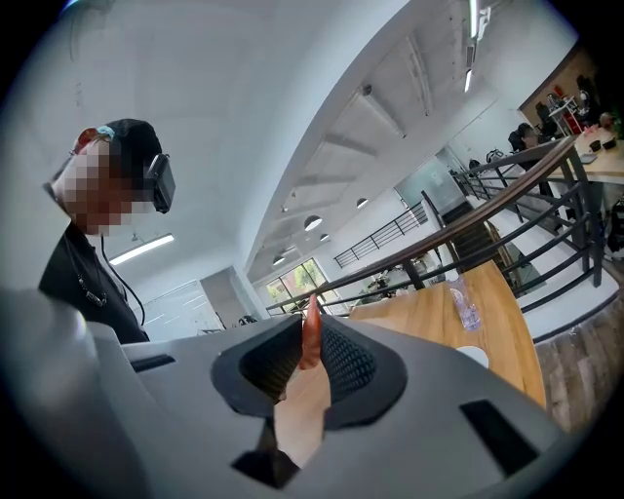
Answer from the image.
depth of the shrimp at (311, 336): 0.1 m.
depth of pixel (196, 287): 2.6 m.
depth of pixel (208, 136): 1.6 m.
depth of pixel (410, 253): 0.8 m.
depth of pixel (395, 262): 0.9 m.
